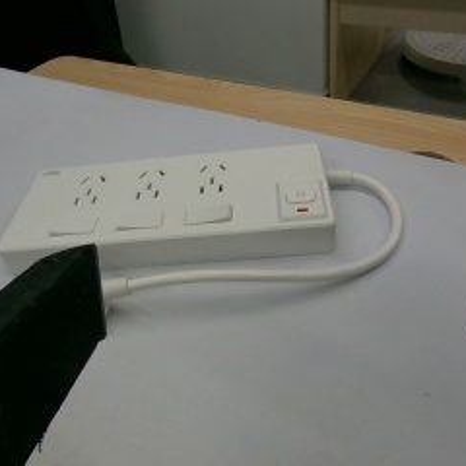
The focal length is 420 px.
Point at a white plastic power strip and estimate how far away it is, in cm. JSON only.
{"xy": [222, 206], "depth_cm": 26.5}
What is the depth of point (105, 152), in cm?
37.8
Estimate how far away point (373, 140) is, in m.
0.385
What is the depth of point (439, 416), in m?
0.186
